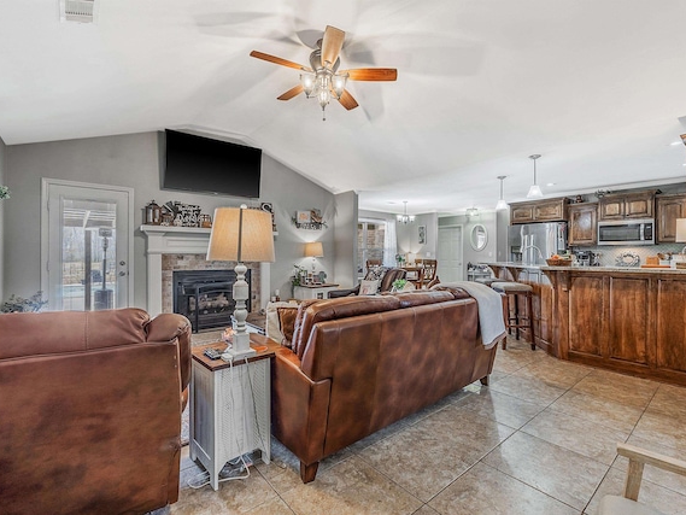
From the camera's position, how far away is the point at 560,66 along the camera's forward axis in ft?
8.55

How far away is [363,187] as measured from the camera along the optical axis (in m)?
6.22

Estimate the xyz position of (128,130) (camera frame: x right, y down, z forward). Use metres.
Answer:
(-2.79, -1.65, 4.51)

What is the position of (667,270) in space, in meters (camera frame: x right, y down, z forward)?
(2.87, 0.12, 2.94)

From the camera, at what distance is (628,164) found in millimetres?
4571

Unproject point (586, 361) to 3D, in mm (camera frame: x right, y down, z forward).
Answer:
(2522, 1072, 3466)

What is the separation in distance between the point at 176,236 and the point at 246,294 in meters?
3.65

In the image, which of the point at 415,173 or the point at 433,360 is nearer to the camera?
the point at 433,360

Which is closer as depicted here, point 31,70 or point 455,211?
point 31,70

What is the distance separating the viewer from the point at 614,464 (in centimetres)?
185

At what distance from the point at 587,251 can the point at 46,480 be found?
7.59 meters

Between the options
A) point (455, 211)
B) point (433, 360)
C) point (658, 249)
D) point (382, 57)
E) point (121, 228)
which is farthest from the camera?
point (455, 211)

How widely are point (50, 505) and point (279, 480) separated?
3.06 feet

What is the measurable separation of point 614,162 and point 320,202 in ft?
15.1

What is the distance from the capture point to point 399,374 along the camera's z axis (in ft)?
6.70

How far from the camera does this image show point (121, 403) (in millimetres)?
1252

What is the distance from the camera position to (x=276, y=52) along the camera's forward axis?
9.77 ft

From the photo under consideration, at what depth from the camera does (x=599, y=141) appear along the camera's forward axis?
374cm

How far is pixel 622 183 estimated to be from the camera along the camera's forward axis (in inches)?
220

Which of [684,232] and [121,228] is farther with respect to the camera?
[121,228]

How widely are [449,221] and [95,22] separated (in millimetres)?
8304

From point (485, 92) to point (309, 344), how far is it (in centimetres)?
279

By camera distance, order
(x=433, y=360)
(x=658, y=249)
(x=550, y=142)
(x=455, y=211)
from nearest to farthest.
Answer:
1. (x=433, y=360)
2. (x=550, y=142)
3. (x=658, y=249)
4. (x=455, y=211)
